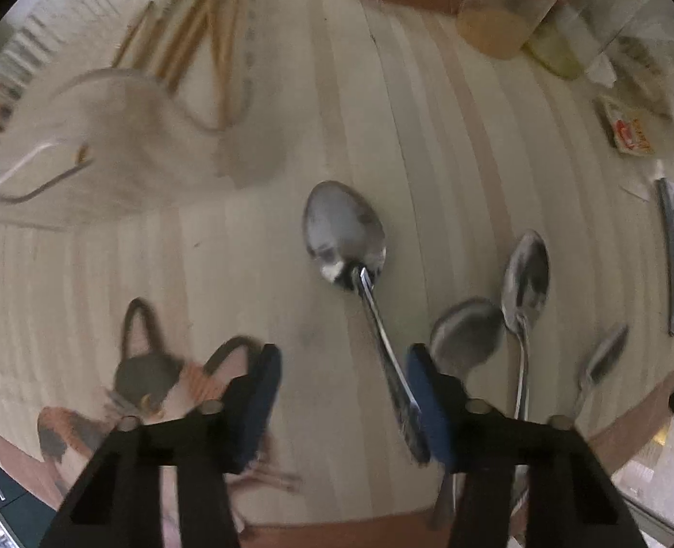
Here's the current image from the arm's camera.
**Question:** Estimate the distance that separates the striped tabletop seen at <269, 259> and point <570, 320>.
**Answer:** About 18.2 cm

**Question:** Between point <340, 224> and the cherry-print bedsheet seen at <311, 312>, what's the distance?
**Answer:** I can't answer that: there isn't a cherry-print bedsheet in the photo.

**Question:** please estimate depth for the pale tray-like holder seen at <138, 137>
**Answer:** About 14.3 cm

